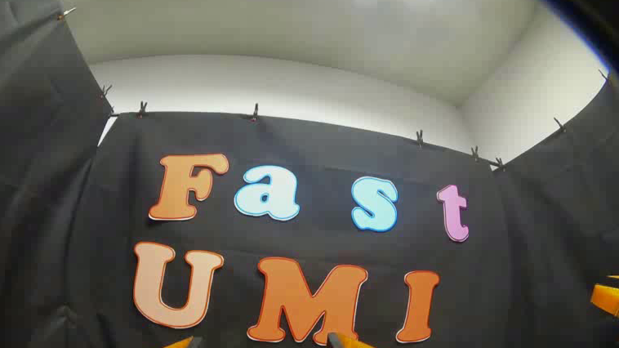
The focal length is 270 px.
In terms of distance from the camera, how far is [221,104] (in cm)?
207.8

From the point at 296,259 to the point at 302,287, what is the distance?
0.105 metres

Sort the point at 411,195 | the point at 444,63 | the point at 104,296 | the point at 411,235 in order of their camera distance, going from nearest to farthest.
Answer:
the point at 104,296, the point at 411,235, the point at 411,195, the point at 444,63

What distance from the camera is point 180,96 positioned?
2.057m

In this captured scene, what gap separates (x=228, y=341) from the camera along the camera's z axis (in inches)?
23.17

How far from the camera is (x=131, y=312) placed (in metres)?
0.555

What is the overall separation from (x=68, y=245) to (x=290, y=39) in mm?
2532

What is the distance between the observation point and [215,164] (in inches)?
38.64

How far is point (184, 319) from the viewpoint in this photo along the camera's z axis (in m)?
0.590

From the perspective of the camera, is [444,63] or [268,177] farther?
[444,63]

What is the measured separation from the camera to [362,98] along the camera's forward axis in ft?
8.041

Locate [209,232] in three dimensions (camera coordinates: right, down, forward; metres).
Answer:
(-0.326, 0.213, 0.777)

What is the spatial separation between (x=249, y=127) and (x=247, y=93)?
48.00 inches

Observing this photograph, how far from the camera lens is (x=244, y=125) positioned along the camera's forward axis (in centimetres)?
117.3

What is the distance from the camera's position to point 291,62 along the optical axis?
2.495 m

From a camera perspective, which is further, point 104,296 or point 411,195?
point 411,195

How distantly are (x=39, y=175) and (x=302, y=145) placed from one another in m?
1.033

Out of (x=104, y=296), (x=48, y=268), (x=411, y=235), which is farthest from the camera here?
(x=411, y=235)

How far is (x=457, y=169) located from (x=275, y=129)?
0.937m

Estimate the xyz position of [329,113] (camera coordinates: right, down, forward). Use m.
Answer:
(0.193, -0.612, 2.268)

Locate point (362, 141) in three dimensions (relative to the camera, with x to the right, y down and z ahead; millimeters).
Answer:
(253, -176, 1195)

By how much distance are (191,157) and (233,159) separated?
0.178 metres
